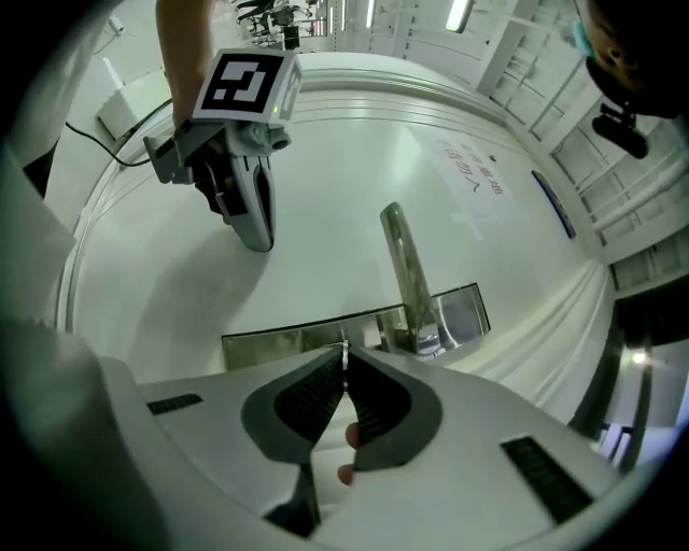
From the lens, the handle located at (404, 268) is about 5.0 in away.
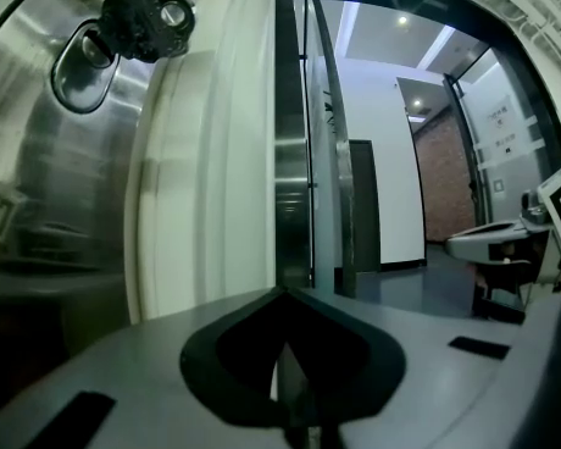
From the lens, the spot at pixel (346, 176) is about 16.5 in away.
